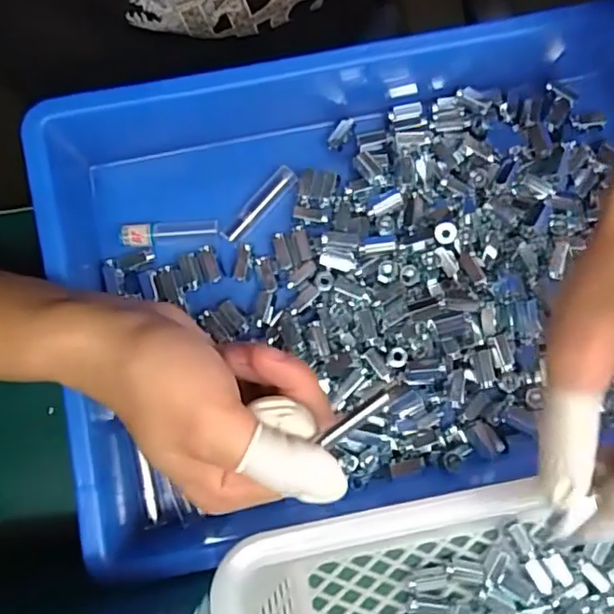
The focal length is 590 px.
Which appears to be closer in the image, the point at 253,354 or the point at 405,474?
the point at 253,354

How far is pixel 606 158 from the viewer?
35.7cm

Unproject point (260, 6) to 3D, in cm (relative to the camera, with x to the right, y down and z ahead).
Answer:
(-3.0, -19.2, 38.0)

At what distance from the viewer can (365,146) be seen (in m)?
0.360

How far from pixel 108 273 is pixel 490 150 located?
236 mm

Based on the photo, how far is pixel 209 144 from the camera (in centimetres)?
38.1

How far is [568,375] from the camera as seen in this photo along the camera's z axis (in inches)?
8.54

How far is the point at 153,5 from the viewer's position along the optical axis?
1.071 feet

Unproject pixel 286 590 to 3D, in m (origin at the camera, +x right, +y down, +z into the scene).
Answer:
(-0.012, 0.161, 0.337)

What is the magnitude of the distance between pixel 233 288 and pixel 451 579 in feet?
0.690

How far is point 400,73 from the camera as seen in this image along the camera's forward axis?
35.7 centimetres

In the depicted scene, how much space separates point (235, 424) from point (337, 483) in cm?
4.6

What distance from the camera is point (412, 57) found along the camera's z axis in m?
0.355

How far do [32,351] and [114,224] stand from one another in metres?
0.147

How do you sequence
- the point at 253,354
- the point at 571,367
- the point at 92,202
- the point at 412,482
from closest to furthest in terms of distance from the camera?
the point at 571,367 → the point at 253,354 → the point at 412,482 → the point at 92,202

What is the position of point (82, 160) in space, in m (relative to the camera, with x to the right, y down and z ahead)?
(-0.134, -0.087, 0.354)

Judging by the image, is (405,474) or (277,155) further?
(277,155)

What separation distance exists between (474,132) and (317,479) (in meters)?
0.239

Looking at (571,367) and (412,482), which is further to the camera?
(412,482)

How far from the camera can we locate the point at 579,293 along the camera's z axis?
0.226 meters

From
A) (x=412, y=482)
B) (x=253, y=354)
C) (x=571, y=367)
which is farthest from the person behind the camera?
(x=412, y=482)

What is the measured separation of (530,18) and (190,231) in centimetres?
22.7

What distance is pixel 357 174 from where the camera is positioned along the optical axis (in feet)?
1.177
